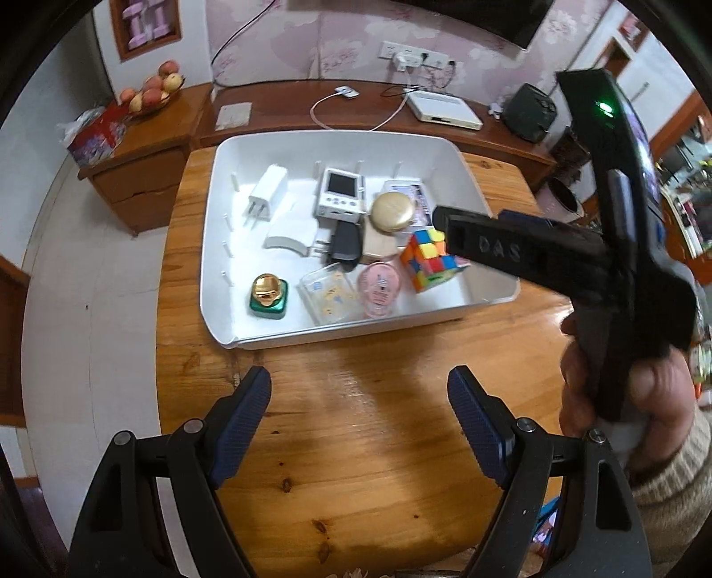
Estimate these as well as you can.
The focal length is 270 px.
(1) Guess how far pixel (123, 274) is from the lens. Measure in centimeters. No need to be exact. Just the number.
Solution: 86
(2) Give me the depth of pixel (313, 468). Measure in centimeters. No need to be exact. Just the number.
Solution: 24
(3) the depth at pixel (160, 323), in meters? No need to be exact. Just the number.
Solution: 0.26
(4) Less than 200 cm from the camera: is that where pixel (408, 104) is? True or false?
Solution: true
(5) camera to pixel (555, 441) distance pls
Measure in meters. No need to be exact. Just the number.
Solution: 0.06
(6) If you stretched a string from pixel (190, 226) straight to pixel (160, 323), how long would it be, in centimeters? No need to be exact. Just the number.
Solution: 13
